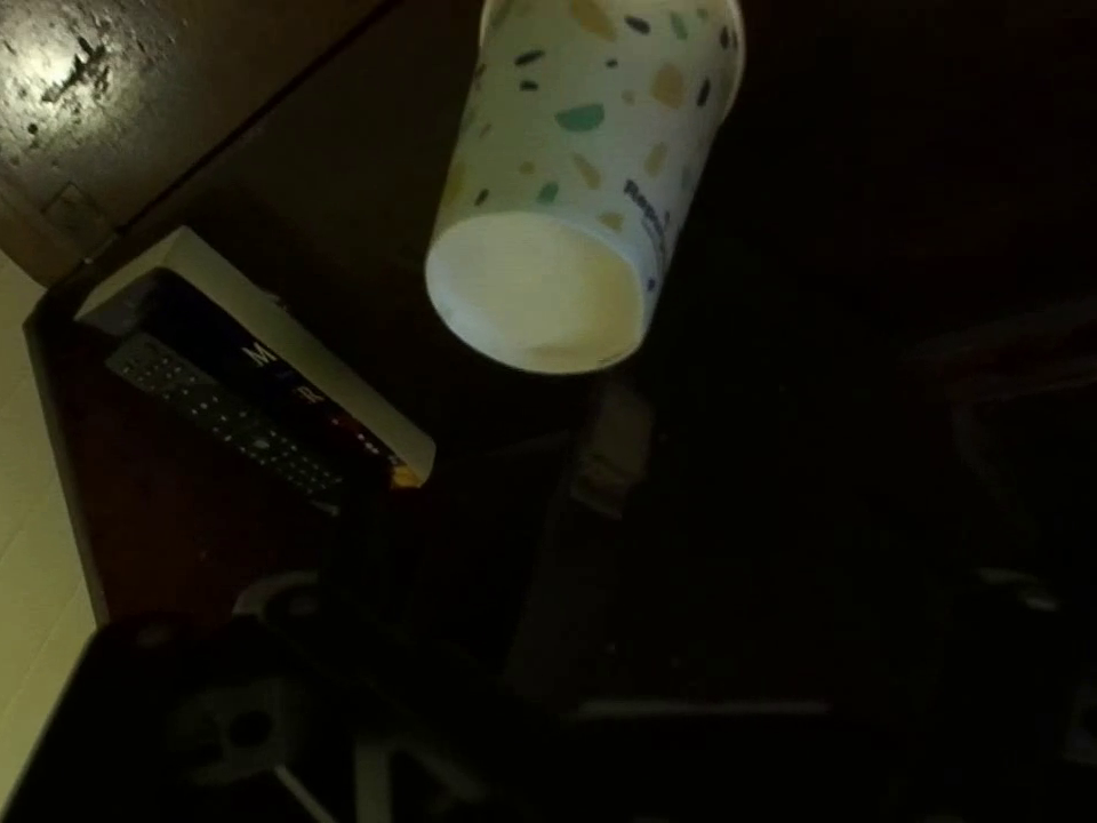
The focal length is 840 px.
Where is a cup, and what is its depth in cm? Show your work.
Location: (605, 81)
Edge pixels: (457, 145), (692, 199)
Size in the image = √((692 − 457)² + (199 − 145)²) = 241 px
Actual size ≈ 6.6 cm
Depth = focal length × actual size ÷ size in the image = 840 × 6.6 ÷ 241 = 23.0 cm
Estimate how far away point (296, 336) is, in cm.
45.6
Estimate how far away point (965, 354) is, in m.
0.334
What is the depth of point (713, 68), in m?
0.242
